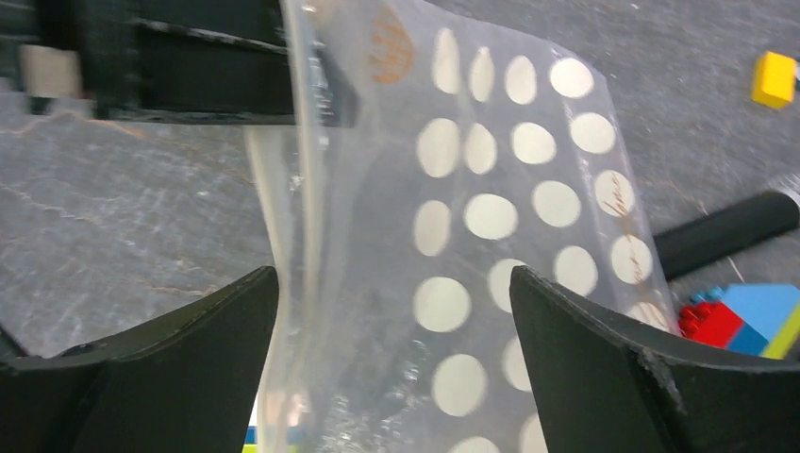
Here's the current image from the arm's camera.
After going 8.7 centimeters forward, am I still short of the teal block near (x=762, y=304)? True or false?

False

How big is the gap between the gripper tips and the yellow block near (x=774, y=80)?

43.3 centimeters

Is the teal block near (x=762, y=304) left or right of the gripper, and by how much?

Right 25.1 centimeters

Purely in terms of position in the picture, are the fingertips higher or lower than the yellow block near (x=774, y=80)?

Lower

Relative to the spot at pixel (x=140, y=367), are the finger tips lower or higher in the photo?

Higher

